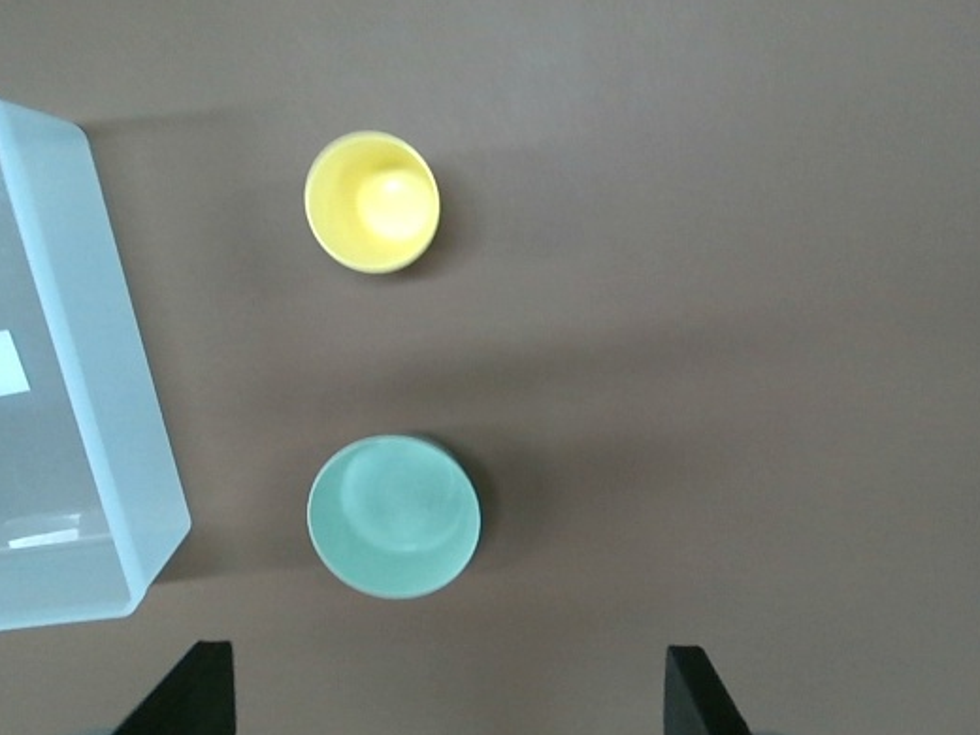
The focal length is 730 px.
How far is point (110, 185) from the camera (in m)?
0.495
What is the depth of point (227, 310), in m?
0.518
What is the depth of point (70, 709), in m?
0.604
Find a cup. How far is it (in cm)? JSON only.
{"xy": [372, 202], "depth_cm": 48.8}
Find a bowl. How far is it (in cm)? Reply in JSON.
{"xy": [394, 517], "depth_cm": 54.9}
